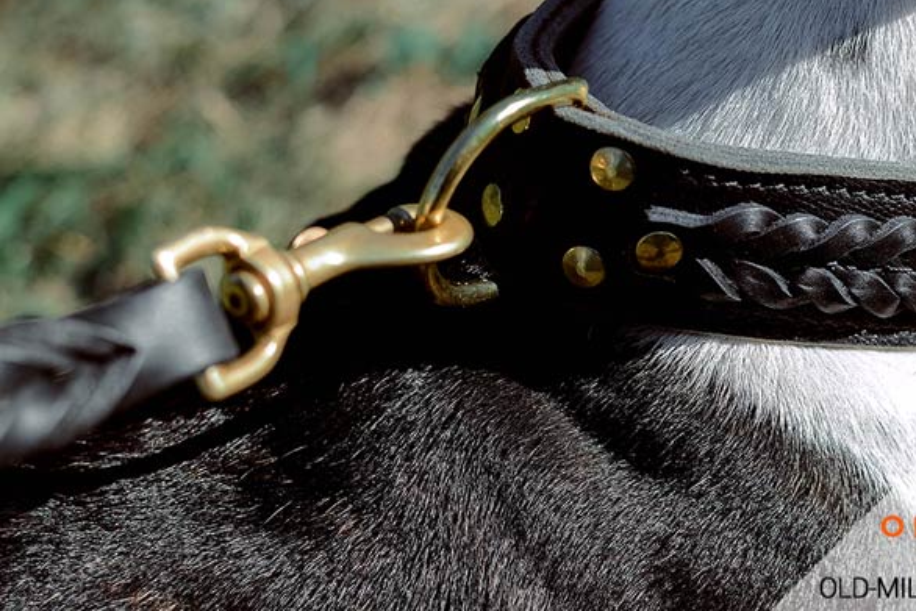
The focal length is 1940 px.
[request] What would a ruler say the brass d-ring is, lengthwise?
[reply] The estimate for the length of the brass d-ring is 0.050 m.
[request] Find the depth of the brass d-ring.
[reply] The estimated depth of the brass d-ring from the camera is 0.432 m.
